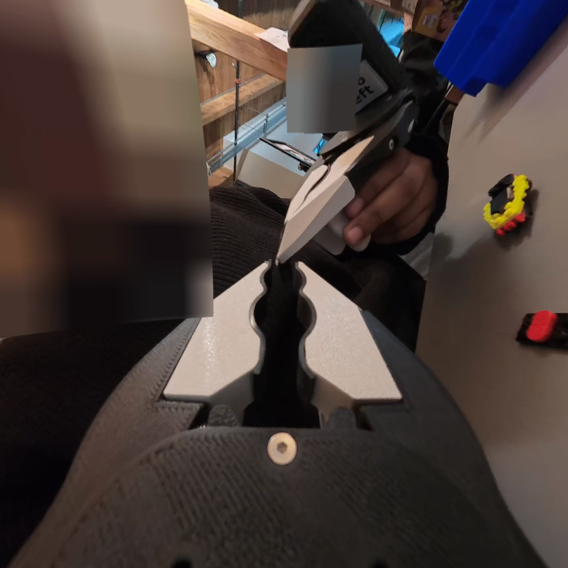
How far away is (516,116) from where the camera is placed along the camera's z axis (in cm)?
25.9

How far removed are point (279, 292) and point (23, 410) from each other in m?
0.23

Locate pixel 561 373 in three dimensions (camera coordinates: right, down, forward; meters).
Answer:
(0.118, 0.038, 0.101)

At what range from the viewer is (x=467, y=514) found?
4.1 cm

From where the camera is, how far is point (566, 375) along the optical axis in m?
0.10

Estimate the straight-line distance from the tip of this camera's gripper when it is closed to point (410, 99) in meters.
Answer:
0.15

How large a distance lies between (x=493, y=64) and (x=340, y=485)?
1.629 ft

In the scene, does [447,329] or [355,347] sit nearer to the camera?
[355,347]

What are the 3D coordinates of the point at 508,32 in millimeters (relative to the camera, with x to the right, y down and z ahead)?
(272, -303, 288)

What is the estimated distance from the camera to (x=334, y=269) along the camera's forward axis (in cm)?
30.5

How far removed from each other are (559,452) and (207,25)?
274.9 centimetres

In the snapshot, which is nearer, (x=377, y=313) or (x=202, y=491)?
(x=202, y=491)

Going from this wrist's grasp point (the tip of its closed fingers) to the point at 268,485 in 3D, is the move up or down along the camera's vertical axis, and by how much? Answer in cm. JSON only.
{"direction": "down", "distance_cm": 5.2}

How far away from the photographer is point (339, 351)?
77mm

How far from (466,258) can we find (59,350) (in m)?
0.36

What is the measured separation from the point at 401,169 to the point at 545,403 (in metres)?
0.15

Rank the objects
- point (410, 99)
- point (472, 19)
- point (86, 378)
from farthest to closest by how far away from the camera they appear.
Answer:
point (472, 19)
point (86, 378)
point (410, 99)

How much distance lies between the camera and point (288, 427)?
206 mm

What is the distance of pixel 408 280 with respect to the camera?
29.7cm

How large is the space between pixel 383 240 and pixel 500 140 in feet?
0.65

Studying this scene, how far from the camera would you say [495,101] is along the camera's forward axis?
0.34 metres

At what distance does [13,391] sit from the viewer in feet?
0.63

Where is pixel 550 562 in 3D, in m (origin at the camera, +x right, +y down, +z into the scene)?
(0.086, 0.090, 0.077)

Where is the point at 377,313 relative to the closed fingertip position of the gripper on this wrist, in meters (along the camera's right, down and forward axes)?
(0.094, 0.044, 0.087)

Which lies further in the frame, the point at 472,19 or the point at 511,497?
the point at 472,19

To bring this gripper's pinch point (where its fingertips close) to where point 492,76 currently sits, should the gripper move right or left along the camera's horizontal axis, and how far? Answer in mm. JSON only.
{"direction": "right", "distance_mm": 280}

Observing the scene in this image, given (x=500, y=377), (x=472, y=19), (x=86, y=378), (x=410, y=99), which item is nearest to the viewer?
(x=500, y=377)
